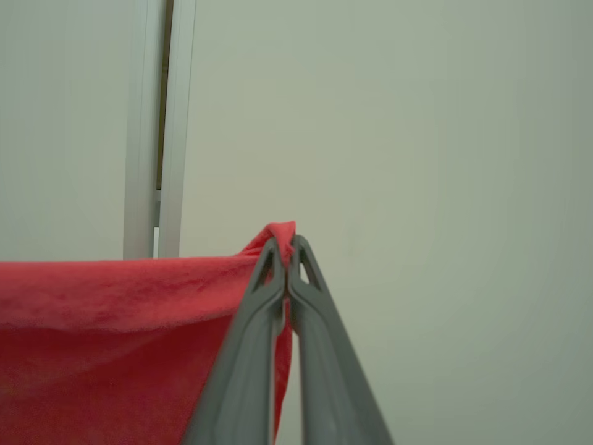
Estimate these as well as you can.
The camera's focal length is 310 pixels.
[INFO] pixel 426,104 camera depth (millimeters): 421
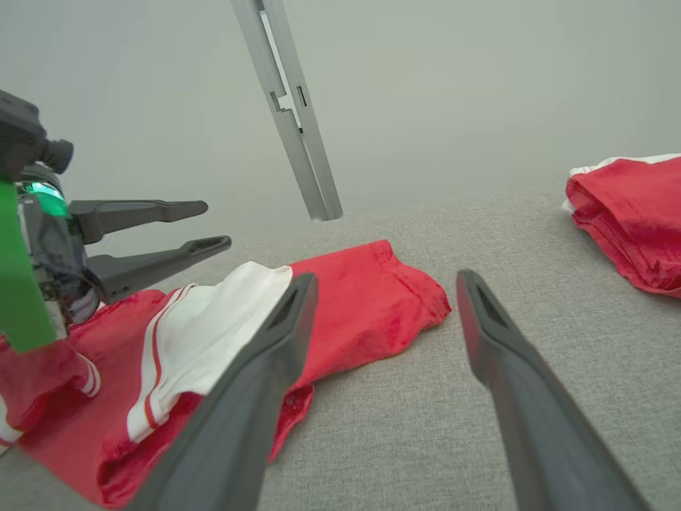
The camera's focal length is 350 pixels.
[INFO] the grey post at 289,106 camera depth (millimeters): 666
